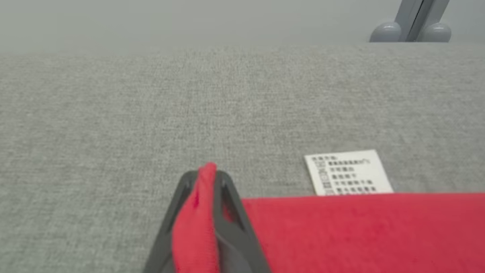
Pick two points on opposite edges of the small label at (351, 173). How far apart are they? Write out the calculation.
True size ≈ 2.7 cm
Opposite edges: (311, 176), (384, 171)
Apparent size = √((384 - 311)² + (176 - 171)²) = 73 px
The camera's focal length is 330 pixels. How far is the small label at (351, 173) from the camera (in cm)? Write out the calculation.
Depth = focal length · true size / apparent size = 330 · 2.7 / 73 = 12.2 cm
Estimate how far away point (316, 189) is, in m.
0.114
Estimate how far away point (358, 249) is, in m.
0.094
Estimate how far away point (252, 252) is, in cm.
7.4
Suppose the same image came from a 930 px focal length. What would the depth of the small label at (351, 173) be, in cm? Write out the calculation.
Depth = focal length · true size / apparent size = 930 · 2.7 / 73 = 34.4 cm
